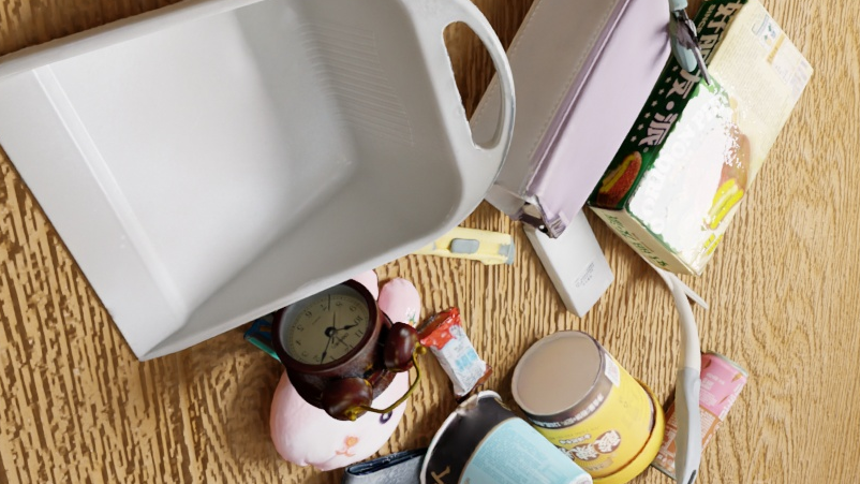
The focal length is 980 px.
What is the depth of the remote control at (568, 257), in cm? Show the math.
Edges: (528, 224), (580, 317)
True size across the view ≈ 9.8 cm
Size in pixels = √((580 − 528)² + (317 − 224)²) = 107 px
Distance from the camera = focal length × true size / size in pixels = 980 × 9.8 / 107 = 89.8 cm
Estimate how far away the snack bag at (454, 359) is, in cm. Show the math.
Edges: (430, 316), (471, 392)
True size across the view ≈ 7.4 cm
Size in pixels = √((471 − 430)² + (392 − 316)²) = 86 px
Distance from the camera = focal length × true size / size in pixels = 980 × 7.4 / 86 = 84.3 cm
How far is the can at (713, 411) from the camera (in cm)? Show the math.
Edges: (728, 359), (659, 471)
True size across the view ≈ 15.0 cm
Size in pixels = √((728 − 659)² + (471 − 359)²) = 132 px
Distance from the camera = focal length × true size / size in pixels = 980 × 15.0 / 132 = 111.4 cm
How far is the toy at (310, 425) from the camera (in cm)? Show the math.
Edges: (372, 270), (319, 471)
True size across the view ≈ 15.8 cm
Size in pixels = √((372 − 319)² + (471 − 270)²) = 208 px
Distance from the camera = focal length × true size / size in pixels = 980 × 15.8 / 208 = 74.4 cm
